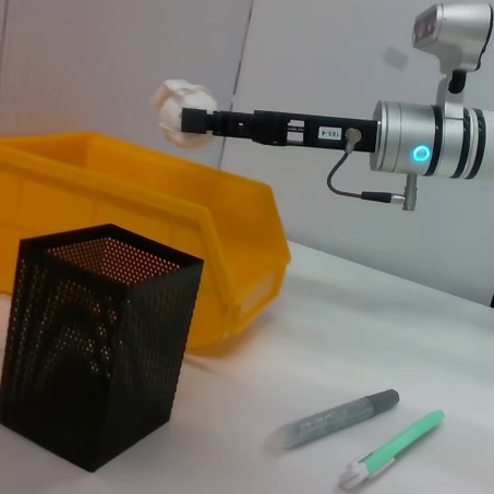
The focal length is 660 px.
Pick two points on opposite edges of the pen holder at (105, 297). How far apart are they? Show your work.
Real span: about 13.6 cm
Edge pixels: (67, 459), (117, 227)
Span in the image = sqrt((117 - 67)^2 + (459 - 227)^2) = 237 px
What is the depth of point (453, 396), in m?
0.56
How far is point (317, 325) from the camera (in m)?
0.64
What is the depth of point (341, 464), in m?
0.42
